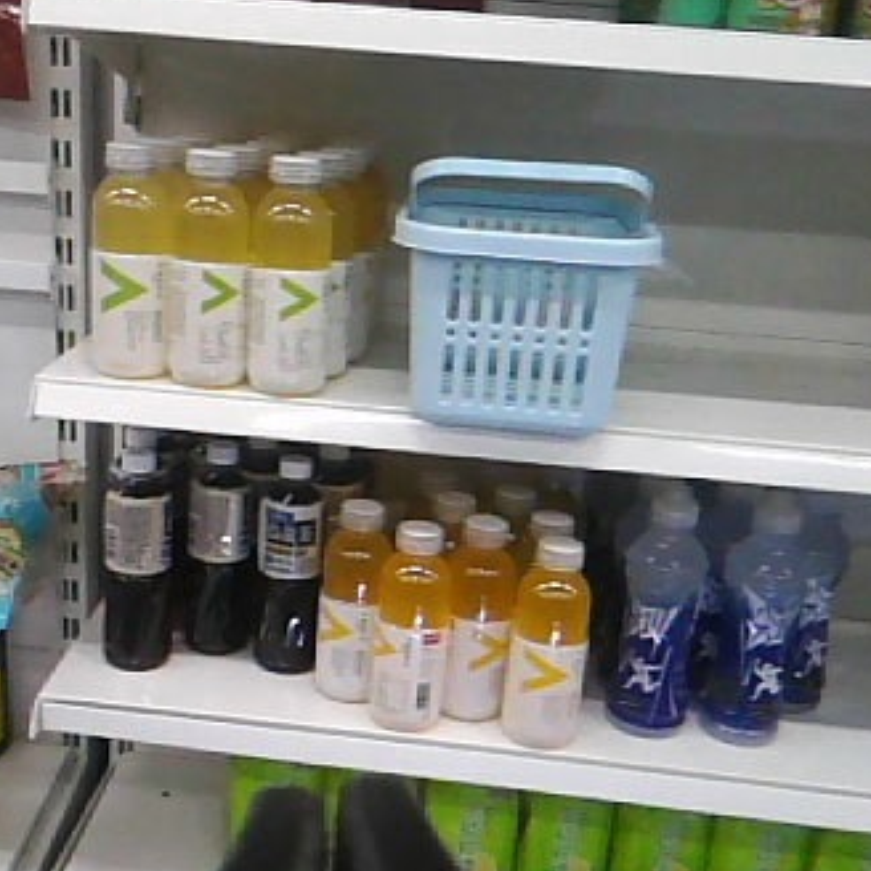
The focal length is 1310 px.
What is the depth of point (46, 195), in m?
1.352
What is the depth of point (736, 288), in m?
1.322
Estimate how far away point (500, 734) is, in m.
1.168
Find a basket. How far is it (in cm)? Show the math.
Position in the image: (527, 250)
Opposite edges: (518, 429), (532, 163)
Size in pixels = sqrt((532 - 518)^2 + (429 - 163)^2) = 266 px
True size ≈ 19.5 cm
Depth = focal length * true size / size in pixels = 1310 * 19.5 / 266 = 96.0 cm
